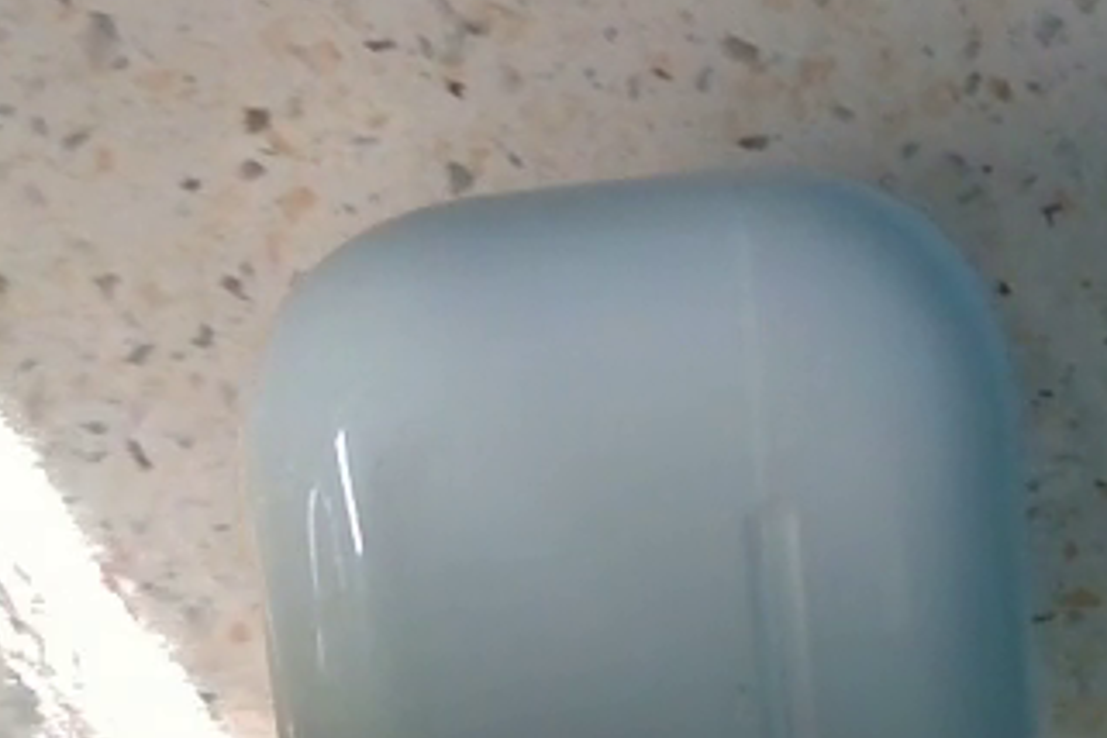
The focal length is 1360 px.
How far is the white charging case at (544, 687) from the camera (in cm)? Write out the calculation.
Real span ~ 4.0 cm
Endpoints: (282, 706), (1025, 653)
Span in the image = sqrt((1025 - 282)**2 + (706 - 653)**2) = 745 px
Distance from the camera = focal length * real span / span in the image = 1360 * 4.0 / 745 = 7.3 cm
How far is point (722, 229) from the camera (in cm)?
7.1
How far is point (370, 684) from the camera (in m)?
0.07
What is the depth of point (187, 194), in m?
0.13
